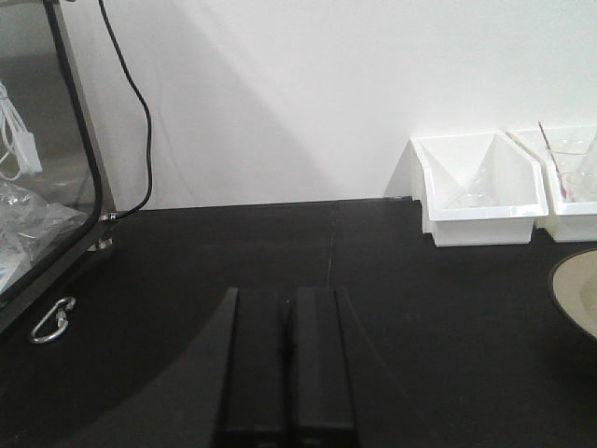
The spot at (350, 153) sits 86 cm from the camera.
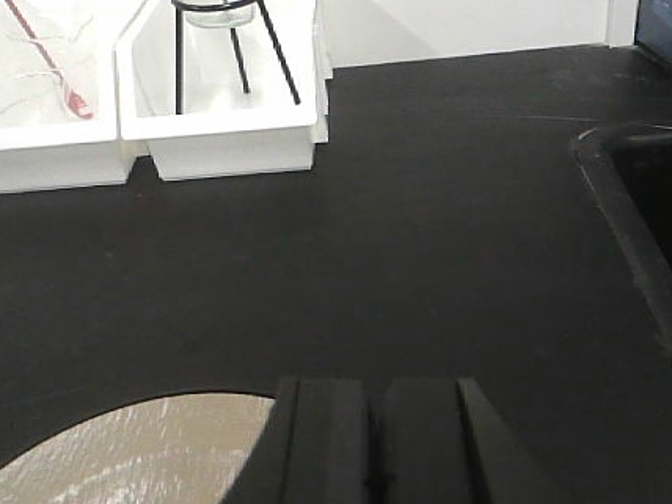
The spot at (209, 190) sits 64 cm from the camera.
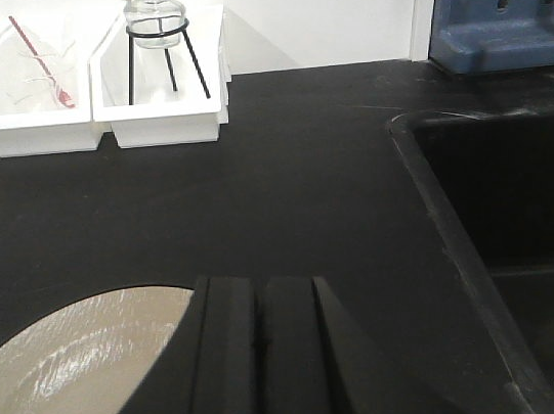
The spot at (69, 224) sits 53 cm from the camera.
